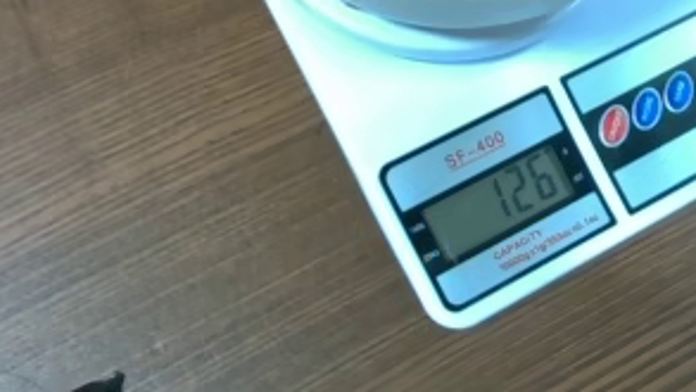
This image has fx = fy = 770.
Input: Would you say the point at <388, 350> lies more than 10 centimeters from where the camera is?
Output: yep
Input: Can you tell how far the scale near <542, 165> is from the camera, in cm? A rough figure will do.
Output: 27
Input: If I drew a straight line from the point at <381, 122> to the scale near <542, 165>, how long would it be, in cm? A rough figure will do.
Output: 6
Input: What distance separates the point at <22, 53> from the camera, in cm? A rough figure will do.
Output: 30
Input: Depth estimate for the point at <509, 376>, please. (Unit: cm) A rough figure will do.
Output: 27
